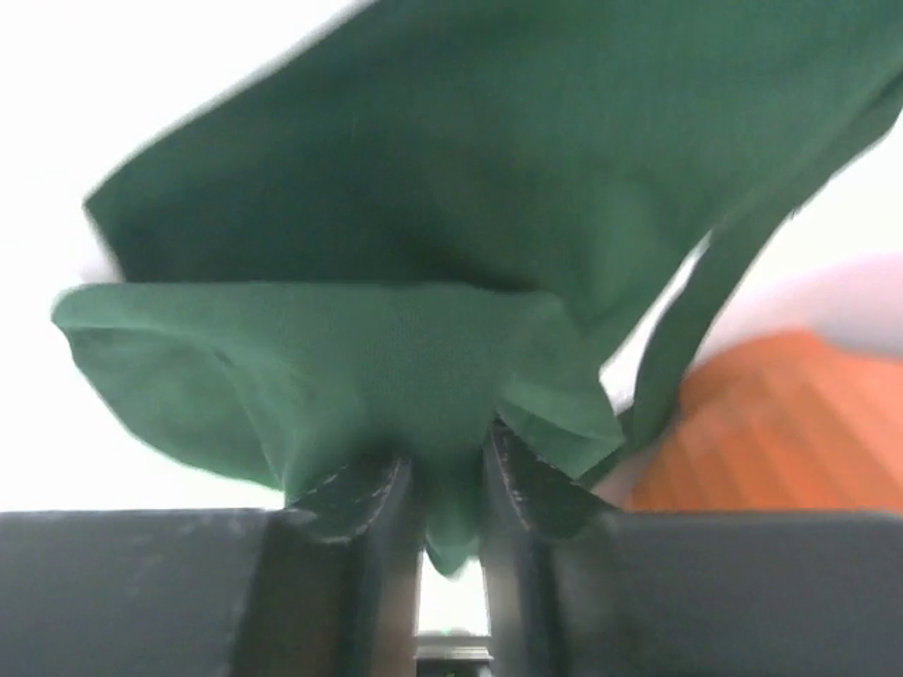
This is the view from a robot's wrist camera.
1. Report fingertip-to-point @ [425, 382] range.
Around 1.6 cm.
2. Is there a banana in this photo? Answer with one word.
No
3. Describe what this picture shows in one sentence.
A gripper with two dark fingers holds a bunched-up piece of dark green fabric over a bright white surface, with part of an orange object at the right.
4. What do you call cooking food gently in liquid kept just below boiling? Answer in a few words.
Simmering
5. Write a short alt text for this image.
Gripper pinching dark green fabric
